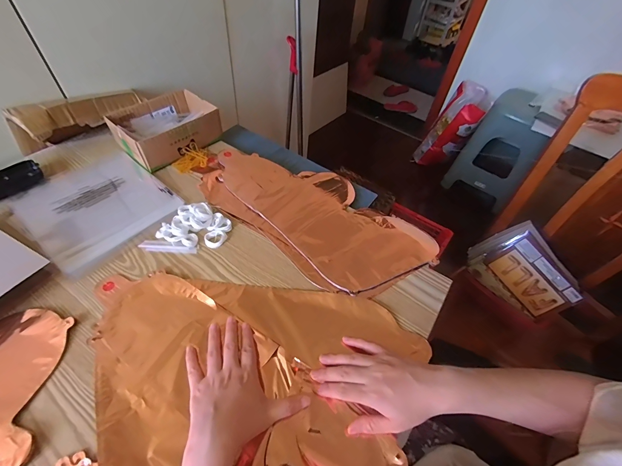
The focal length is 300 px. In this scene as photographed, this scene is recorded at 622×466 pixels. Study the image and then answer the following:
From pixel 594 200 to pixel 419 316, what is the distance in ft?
2.133

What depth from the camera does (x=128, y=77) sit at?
0.761 meters

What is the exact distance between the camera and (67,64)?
0.626 meters

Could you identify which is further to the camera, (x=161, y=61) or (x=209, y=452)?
(x=161, y=61)

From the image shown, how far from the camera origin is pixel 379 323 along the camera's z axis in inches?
17.15

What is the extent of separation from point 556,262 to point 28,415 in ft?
3.460

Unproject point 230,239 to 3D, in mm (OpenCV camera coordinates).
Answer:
(-137, 11, 516)

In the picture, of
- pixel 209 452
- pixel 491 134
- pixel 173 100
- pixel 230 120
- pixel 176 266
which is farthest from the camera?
pixel 491 134

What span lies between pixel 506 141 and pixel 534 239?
44.69 inches

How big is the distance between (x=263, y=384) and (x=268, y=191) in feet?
1.092

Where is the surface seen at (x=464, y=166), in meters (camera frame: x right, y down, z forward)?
(0.957, -0.416, 1.902)

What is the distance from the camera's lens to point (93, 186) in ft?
1.872

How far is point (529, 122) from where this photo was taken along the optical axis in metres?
1.483

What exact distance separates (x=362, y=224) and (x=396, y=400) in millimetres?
296

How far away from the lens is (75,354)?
385 millimetres

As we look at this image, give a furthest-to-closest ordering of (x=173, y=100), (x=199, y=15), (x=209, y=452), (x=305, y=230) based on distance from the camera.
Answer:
(x=199, y=15)
(x=173, y=100)
(x=305, y=230)
(x=209, y=452)

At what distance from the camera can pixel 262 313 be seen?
0.434m

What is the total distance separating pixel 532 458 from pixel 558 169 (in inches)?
54.15

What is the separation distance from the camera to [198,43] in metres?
0.852

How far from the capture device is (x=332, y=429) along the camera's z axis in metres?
0.350

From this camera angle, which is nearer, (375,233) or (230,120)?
(375,233)

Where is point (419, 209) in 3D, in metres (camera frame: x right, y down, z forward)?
(0.870, -0.184, 2.432)
